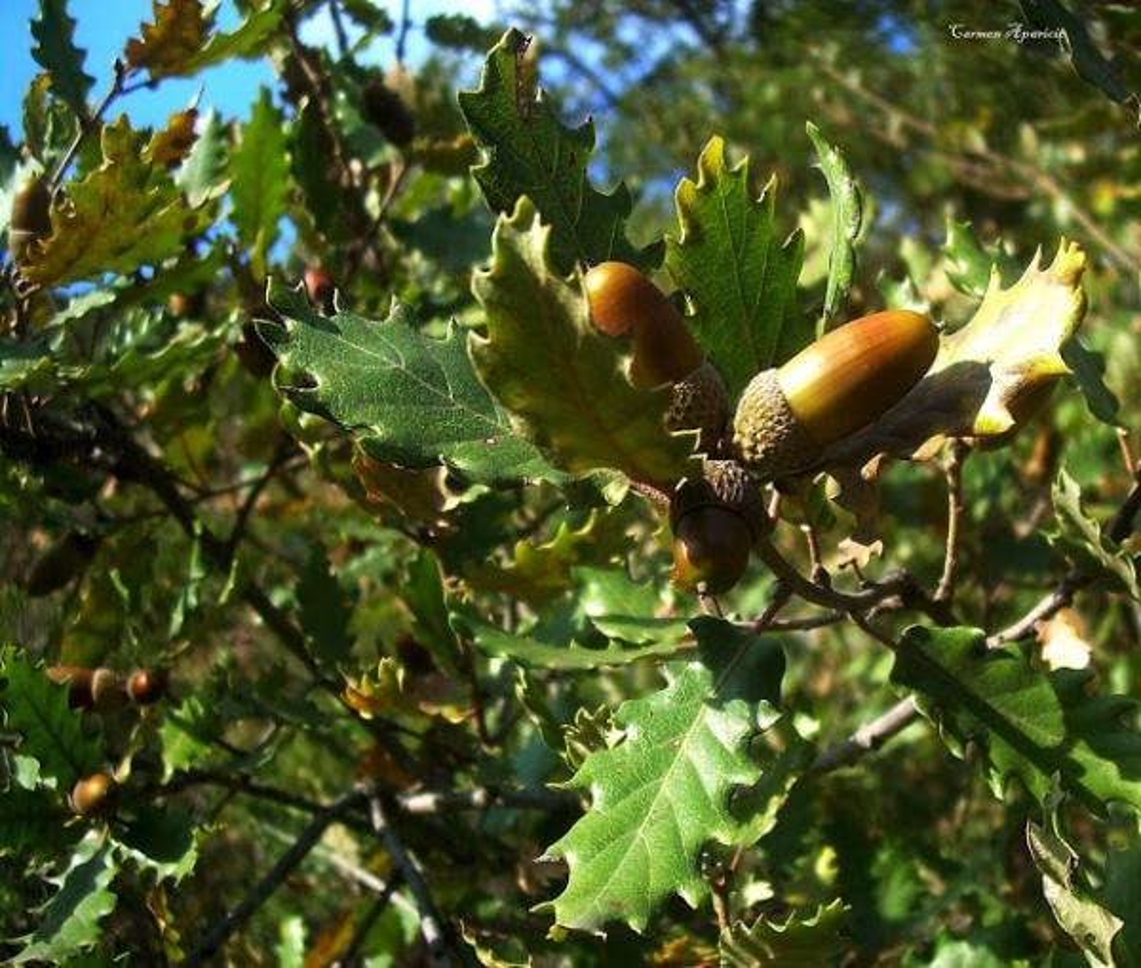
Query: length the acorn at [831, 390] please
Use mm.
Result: ~28mm
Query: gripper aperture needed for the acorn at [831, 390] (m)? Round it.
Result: ~0.01m
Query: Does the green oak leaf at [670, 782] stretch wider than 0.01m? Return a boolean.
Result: True
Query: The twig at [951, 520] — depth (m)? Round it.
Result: ~0.29m
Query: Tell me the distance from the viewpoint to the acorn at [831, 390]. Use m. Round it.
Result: ~0.23m
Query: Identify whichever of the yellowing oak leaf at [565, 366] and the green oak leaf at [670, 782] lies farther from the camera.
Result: The green oak leaf
